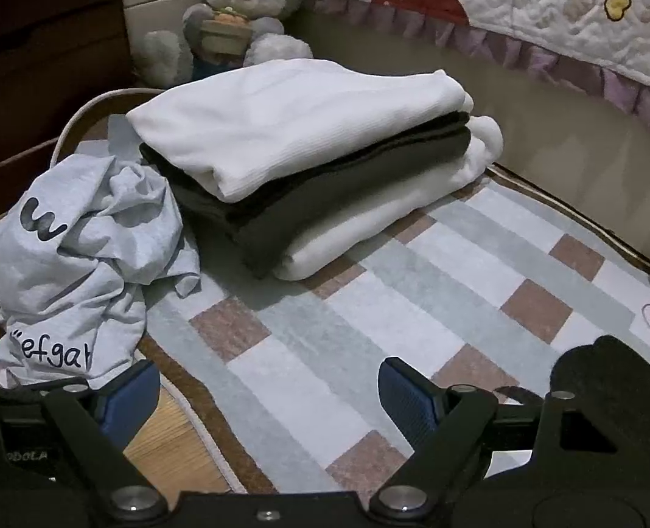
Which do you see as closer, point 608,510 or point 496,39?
point 608,510

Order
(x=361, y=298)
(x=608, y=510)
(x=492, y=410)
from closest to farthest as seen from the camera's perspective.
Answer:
(x=608, y=510) → (x=492, y=410) → (x=361, y=298)

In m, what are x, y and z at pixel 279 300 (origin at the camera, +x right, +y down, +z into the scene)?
(-0.046, 0.037, 0.457)

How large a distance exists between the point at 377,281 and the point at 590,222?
0.35 m

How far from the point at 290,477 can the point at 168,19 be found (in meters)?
0.88

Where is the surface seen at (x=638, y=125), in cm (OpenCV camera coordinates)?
(41.2, -17.5, 46.1)

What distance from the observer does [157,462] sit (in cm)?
32.5

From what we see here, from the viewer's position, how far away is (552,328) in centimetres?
43.6

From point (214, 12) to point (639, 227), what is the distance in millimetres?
767

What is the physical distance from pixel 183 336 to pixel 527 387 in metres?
0.33

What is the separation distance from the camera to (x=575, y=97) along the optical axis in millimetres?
517

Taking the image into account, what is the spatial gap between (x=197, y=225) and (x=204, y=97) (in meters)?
0.16

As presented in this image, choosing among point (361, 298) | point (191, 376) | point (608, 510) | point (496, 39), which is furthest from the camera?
point (496, 39)

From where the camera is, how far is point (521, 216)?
575 millimetres

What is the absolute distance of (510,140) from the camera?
0.63m

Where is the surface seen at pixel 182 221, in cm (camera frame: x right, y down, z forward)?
(-15.1, -4.6, 46.2)

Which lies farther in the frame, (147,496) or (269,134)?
(269,134)

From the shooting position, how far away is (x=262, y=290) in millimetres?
466

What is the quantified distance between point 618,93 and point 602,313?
0.897 feet

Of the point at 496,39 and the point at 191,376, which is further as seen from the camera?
the point at 496,39

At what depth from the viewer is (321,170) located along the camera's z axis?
1.414 ft

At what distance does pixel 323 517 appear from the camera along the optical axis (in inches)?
2.14

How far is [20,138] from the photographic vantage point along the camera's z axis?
540mm
